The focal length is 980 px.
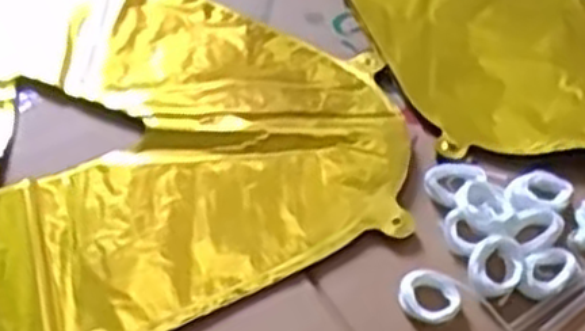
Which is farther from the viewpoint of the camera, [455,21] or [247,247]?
[455,21]

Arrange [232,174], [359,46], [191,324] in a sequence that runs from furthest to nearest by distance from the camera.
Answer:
[359,46], [232,174], [191,324]

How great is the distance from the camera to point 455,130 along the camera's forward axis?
49.4 centimetres

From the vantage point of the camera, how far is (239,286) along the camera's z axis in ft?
1.411

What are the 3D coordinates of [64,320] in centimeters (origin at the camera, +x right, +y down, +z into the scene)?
(-9.6, 6.5, 41.4)

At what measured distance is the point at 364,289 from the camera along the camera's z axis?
433mm

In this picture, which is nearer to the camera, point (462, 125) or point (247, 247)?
point (247, 247)

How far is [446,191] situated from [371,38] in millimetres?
115

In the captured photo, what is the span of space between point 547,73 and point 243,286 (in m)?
0.209

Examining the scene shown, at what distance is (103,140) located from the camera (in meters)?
0.480

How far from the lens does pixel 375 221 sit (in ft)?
1.492

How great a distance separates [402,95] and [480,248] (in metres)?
0.110

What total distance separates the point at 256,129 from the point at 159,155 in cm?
5.0

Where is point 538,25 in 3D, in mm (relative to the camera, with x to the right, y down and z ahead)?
(139, -79, 548)

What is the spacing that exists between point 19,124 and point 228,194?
11.5cm

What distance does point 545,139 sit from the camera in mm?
489

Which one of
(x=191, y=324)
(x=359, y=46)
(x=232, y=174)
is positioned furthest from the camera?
(x=359, y=46)

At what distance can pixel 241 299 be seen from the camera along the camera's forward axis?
0.427 meters

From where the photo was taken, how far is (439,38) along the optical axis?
0.543m

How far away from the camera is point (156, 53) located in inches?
20.85

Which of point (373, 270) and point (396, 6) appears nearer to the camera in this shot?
point (373, 270)

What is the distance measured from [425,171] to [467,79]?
70 mm

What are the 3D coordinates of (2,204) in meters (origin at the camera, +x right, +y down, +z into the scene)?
(-0.134, 0.018, 0.458)
